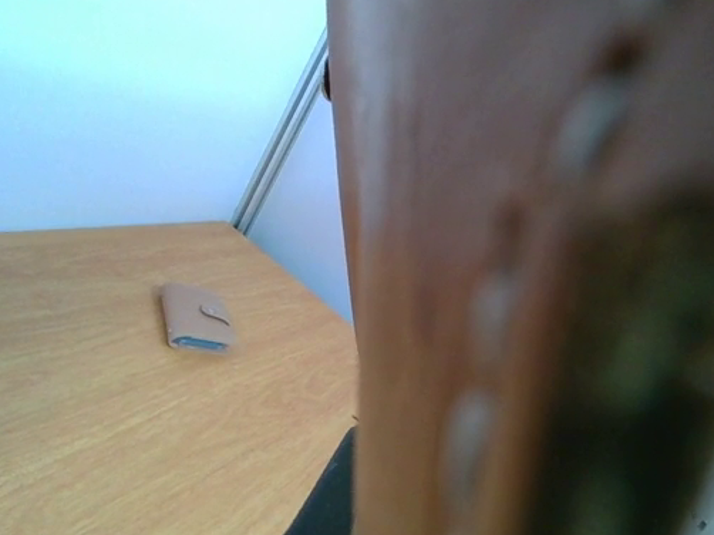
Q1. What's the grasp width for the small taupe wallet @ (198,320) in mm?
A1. Approximately 78 mm.

